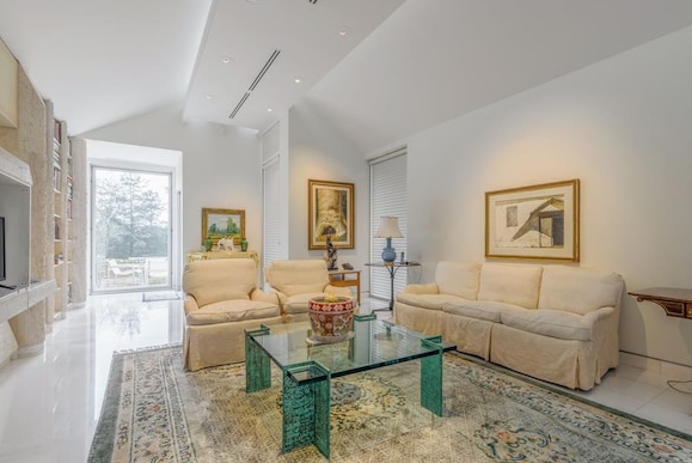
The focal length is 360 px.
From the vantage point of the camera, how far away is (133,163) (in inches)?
308

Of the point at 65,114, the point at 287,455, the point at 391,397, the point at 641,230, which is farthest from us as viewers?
the point at 65,114

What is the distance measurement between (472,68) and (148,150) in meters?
5.77

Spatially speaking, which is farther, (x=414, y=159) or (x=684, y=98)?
(x=414, y=159)

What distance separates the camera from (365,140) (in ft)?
20.6

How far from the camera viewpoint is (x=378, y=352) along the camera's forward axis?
2.30m

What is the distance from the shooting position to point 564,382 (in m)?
2.65

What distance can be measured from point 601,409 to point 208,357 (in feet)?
9.81

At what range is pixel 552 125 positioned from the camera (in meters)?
3.73

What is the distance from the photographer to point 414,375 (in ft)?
9.63

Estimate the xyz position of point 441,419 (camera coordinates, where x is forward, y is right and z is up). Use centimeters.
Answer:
(219, 60, -117)

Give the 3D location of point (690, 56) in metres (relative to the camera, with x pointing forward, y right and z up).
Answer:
(2.81, 2.71, 1.37)

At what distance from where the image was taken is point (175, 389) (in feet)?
8.73

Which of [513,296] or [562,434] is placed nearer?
[562,434]

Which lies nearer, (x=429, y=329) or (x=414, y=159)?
(x=429, y=329)

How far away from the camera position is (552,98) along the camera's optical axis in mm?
3726

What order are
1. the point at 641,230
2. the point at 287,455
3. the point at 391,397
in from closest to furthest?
the point at 287,455, the point at 391,397, the point at 641,230

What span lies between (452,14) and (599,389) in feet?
11.6

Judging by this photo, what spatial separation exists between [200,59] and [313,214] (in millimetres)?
2734

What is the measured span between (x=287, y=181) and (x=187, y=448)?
446 centimetres

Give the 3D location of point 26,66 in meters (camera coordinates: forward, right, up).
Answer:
(3.65, -3.17, 1.64)

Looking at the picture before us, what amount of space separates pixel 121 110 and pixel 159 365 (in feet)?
14.9

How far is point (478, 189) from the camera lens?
4.52m
